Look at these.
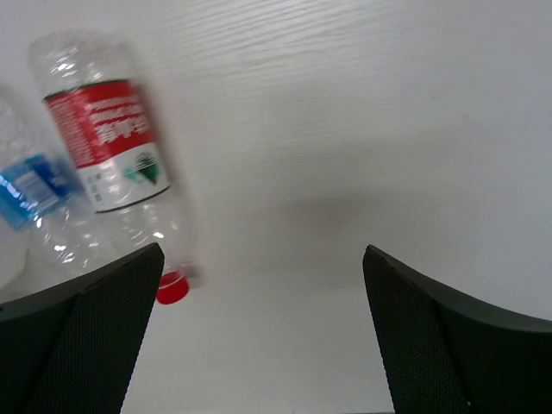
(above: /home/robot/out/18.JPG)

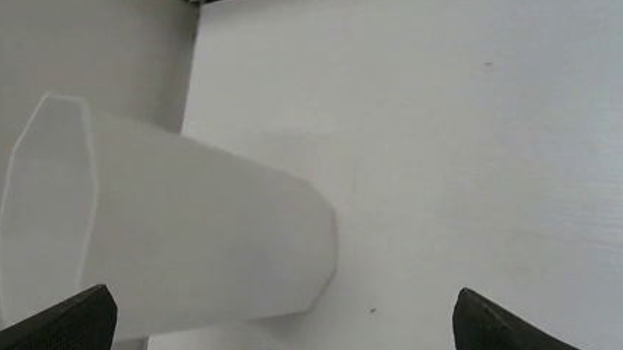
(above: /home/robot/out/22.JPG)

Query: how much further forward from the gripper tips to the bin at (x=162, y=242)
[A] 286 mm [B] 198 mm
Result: B
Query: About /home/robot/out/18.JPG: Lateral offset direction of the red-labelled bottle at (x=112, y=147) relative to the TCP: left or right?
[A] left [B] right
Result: A
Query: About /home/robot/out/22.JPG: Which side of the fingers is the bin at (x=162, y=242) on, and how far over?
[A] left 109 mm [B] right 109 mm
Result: A
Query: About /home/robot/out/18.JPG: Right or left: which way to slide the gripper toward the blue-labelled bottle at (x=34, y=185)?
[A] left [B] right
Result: A
